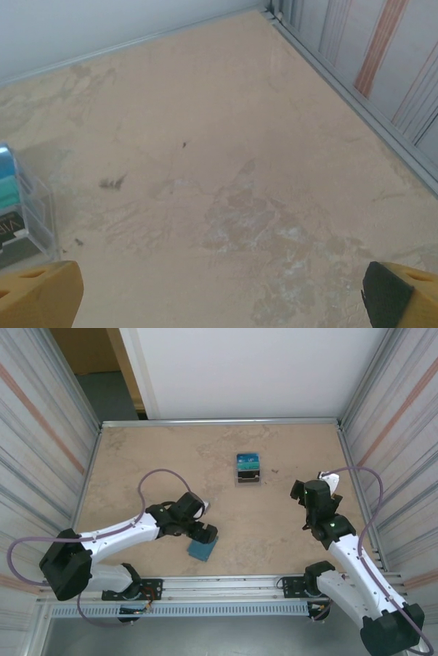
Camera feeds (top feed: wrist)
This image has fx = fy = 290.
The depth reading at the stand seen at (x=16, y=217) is 270 mm.
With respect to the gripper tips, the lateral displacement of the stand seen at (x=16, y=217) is 198 mm to the left.
